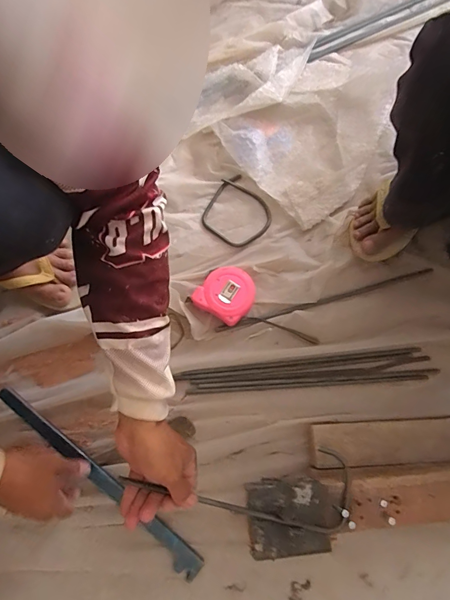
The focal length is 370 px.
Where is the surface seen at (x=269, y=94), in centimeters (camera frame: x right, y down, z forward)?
(7.6, -35.5, 65.8)

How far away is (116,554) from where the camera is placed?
0.521 metres

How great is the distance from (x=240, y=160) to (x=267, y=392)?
1.305ft

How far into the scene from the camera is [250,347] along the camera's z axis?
0.600m

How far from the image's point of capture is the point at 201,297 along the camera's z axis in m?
0.581

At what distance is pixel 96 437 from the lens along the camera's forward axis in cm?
56.4

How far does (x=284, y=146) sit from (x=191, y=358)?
1.365 ft

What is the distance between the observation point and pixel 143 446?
38.6 cm

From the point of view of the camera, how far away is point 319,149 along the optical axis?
692 millimetres

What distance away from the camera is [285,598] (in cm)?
51.2

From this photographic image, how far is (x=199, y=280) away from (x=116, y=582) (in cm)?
45.8

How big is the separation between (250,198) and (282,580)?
0.603 meters

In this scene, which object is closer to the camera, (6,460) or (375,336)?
(6,460)

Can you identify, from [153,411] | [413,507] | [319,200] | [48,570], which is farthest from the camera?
[319,200]

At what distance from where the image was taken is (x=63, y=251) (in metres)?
0.612

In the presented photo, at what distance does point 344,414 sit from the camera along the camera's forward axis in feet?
1.892

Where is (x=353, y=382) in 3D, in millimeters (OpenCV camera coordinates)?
(205, 132, 592)

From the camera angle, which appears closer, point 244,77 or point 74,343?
point 74,343

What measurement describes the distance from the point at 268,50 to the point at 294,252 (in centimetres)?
38.8

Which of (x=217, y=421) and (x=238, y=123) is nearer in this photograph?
(x=217, y=421)

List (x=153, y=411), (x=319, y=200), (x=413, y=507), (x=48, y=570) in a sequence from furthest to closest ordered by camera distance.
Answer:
(x=319, y=200)
(x=48, y=570)
(x=413, y=507)
(x=153, y=411)

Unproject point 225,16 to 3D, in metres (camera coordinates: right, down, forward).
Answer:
(0.000, -0.571, 0.769)
